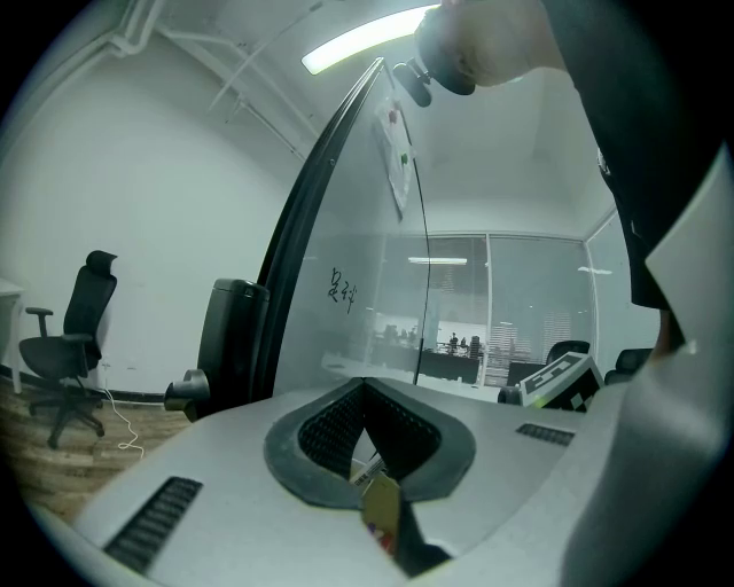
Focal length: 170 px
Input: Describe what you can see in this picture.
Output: A wide, round-edged view shows my gripper in front of a whiteboard with handwriting on it, in an office with a black swivel chair on a wooden floor, glass panels at the back and someone's arm reaching in at the upper right.
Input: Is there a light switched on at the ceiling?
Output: Yes, a long bright light is on at the ceiling.
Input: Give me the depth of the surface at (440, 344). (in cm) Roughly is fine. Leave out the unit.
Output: 158
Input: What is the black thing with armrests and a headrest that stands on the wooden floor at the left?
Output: It is an office chair.
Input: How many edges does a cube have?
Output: Twelve edges
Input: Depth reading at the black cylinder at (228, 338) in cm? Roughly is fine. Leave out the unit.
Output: 6
